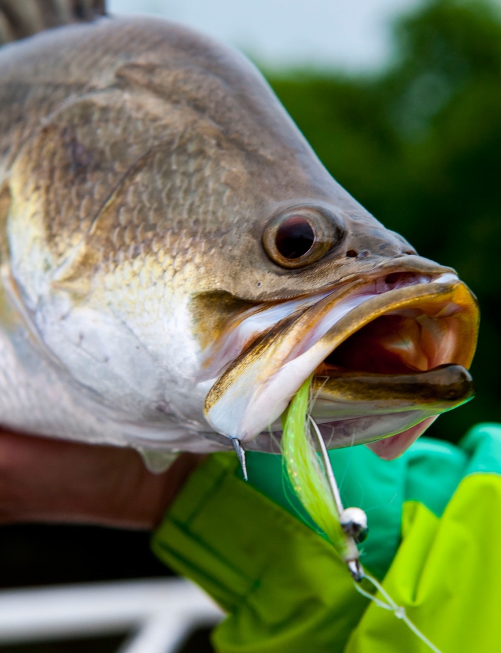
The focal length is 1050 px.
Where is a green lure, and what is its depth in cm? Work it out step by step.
Pixel: (311, 473)
Edge pixels: (290, 402), (345, 560)
Size in pixels = √((345 - 290)² + (560 - 402)²) = 167 px
True size ≈ 5.3 cm
Distance = focal length × true size / size in pixels = 1050 × 5.3 / 167 = 33.3 cm
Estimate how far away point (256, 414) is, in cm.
33.2
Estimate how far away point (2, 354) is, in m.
0.436
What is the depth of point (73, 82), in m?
0.435
